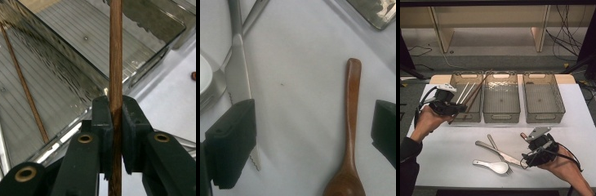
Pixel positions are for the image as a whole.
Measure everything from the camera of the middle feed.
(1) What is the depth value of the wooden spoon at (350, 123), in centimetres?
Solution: about 17.3 cm
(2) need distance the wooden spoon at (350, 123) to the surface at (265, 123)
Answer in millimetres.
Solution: about 82 mm
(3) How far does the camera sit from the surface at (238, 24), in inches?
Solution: about 7.4 in
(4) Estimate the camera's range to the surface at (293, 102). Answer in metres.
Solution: about 0.180 m
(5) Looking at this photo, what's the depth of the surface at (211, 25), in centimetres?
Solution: about 19.0 cm
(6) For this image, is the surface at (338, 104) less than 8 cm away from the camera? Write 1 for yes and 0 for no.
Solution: 0
